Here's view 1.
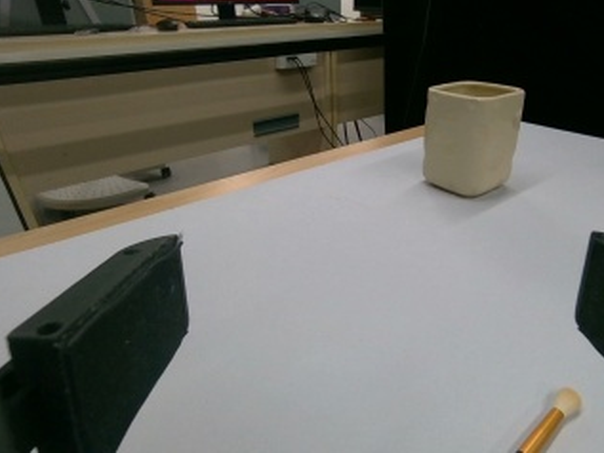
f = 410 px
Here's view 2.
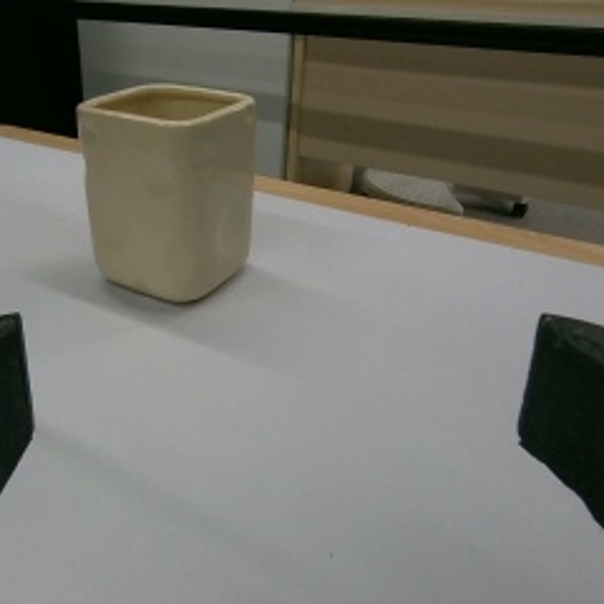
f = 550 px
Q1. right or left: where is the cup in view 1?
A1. Right

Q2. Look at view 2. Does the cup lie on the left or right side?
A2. Left

